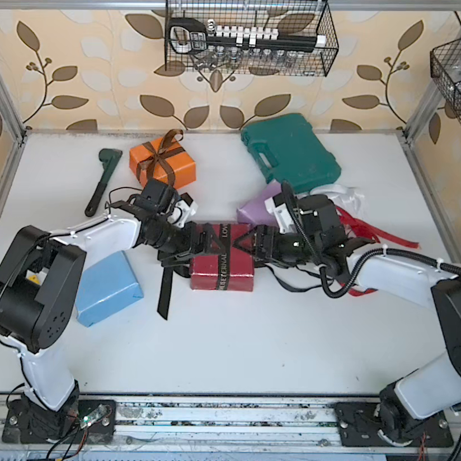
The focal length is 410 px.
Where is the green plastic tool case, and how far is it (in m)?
(288, 151), 1.123 m
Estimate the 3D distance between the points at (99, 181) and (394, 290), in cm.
75.3
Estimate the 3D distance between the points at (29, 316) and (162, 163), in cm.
60.8
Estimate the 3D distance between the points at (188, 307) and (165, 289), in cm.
6.6
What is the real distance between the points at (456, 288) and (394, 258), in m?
0.122
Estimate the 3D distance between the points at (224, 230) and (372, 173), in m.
0.477
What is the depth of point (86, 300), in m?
0.833
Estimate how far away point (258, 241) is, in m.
0.802
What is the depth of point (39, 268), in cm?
54.0
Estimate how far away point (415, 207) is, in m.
1.060
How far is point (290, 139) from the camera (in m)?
1.145
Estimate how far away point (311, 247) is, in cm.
70.9
